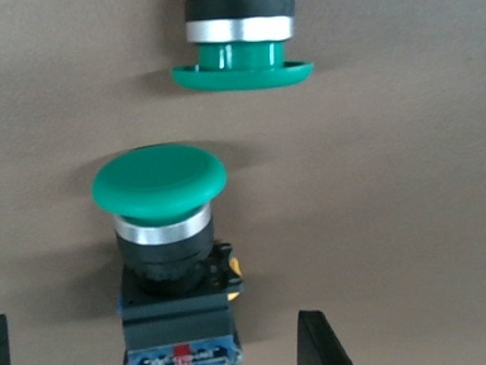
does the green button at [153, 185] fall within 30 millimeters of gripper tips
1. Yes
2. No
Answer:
2
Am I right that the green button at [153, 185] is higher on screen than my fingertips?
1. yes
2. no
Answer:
1
